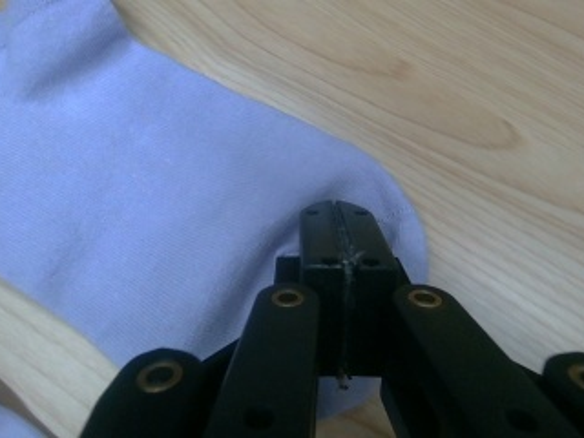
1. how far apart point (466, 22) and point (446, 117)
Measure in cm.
4.0 centimetres.
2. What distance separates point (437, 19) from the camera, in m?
0.139 metres.
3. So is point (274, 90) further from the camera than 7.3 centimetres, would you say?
Yes.
